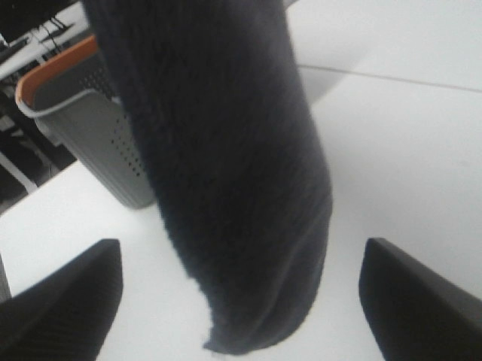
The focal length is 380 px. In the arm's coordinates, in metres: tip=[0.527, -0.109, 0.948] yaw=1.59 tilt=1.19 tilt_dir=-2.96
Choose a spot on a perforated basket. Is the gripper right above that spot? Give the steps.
Perforated basket: at (83, 128)
Where the gripper would land: below the picture
Offset right in the picture ≈ -0.226 m
Offset up in the picture ≈ 0.283 m
Picture right, in the arm's axes = (cos(yaw), sin(yaw)) = (cos(1.59), sin(1.59)) = (-0.019, 1.000)
Picture up, in the arm's axes = (-sin(yaw), cos(yaw)) = (-1.000, -0.019)
Move = offset right × picture right + offset up × picture up = -0.226 × (-0.019, 1.000) + 0.283 × (-1.000, -0.019) = (-0.279, -0.231) m
Target = tip + move = (0.527, -0.109) + (-0.279, -0.231) = (0.248, -0.340) m
Distance to move = √((-0.279)² + (-0.231)²) = 0.362 m
Lined up (within 0.02 m)? 0.362 ≥ 0.02, so no
